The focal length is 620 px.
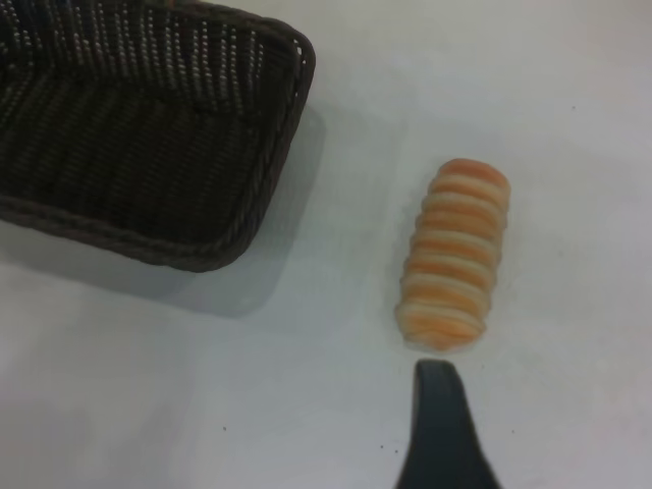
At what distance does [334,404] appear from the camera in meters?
0.425

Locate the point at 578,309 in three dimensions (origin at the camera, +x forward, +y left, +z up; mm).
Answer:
(448, -185, -43)

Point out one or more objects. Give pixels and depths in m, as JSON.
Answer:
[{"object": "bread", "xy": [456, 255], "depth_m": 0.426}]

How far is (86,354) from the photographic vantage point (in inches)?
17.67

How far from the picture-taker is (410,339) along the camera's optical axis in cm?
43.0

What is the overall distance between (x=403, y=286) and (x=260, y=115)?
19.2 cm

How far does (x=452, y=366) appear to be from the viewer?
1.421 ft

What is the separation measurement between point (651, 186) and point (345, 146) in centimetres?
24.2

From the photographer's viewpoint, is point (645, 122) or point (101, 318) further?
point (645, 122)

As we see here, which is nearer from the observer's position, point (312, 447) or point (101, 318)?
point (312, 447)

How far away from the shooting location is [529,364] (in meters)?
0.432

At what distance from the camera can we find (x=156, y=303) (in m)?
0.464

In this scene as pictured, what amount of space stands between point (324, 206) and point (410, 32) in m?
0.197

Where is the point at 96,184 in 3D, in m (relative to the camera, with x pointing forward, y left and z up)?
(0.505, 0.182, 0.053)

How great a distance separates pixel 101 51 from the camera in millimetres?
513

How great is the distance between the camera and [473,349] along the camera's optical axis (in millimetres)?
438

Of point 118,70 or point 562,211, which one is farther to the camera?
point 118,70

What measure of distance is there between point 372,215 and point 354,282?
2.34 inches
